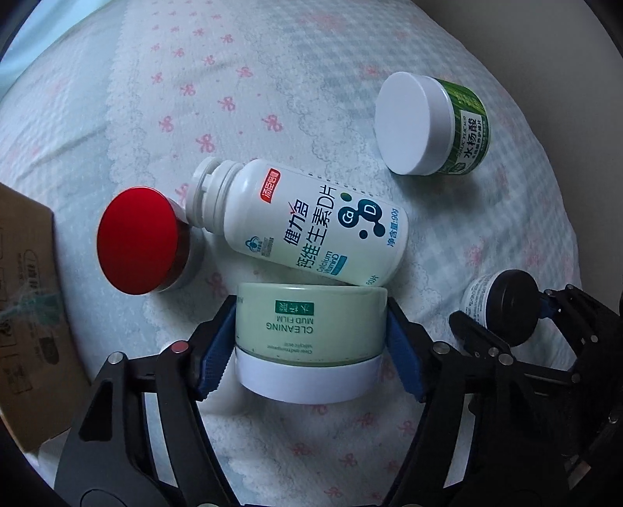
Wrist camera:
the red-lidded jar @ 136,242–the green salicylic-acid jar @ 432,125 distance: 154 mm
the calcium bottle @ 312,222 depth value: 96 mm
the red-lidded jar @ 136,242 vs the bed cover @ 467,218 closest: the red-lidded jar
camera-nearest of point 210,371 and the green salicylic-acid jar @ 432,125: point 210,371
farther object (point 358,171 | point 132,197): point 358,171
